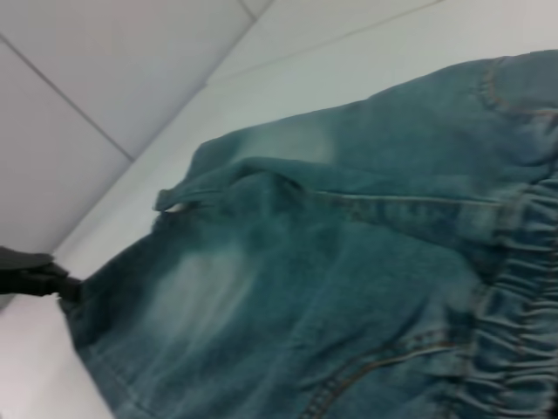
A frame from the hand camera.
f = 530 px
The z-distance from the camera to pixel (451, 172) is 33.8 cm.
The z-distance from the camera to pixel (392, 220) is 34.0 cm.
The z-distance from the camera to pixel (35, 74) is 84.9 cm.
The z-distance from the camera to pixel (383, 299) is 30.2 cm.
